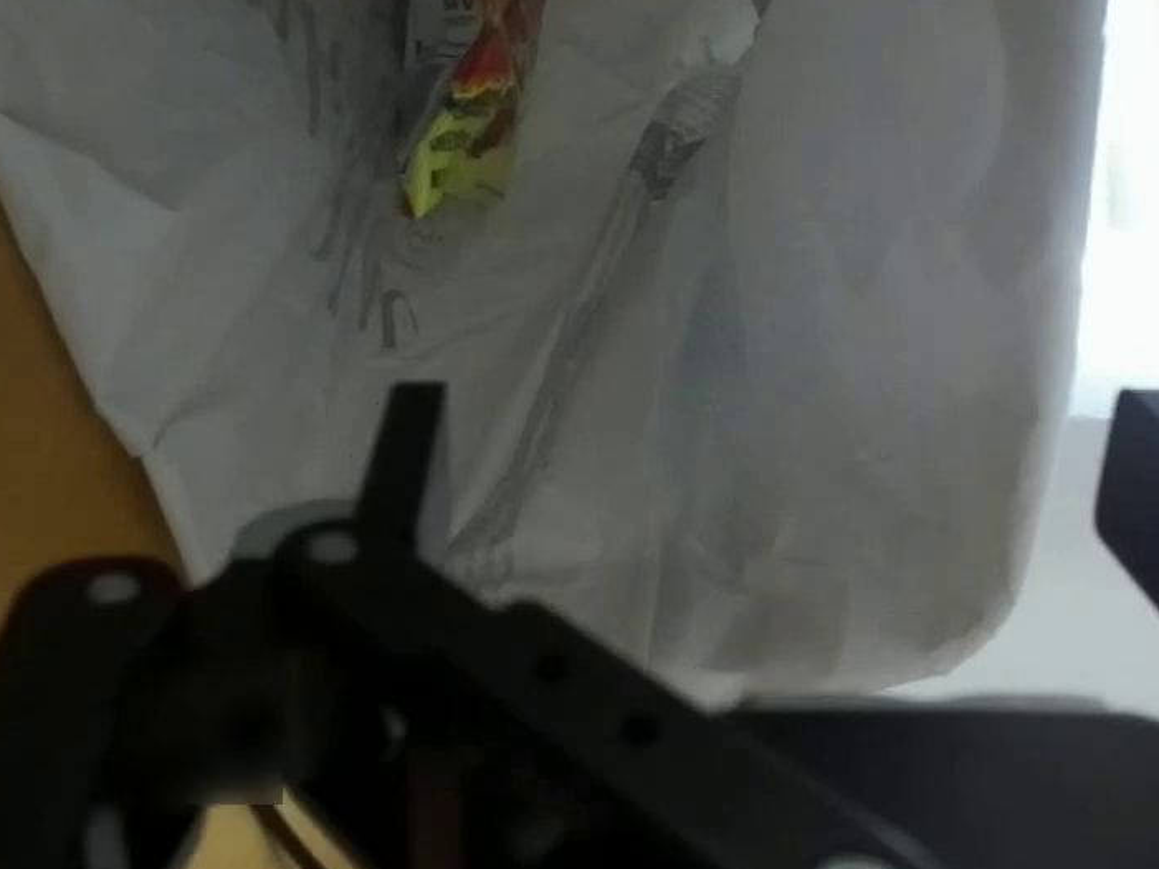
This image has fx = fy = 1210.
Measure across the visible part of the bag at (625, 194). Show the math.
Real span ≈ 23.4 cm
Edge pixels: (0, 194), (1087, 194)
Apparent span = 1087 - 0 = 1087 px
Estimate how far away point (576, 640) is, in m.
0.094
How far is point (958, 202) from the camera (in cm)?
29.3
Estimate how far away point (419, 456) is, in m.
0.132
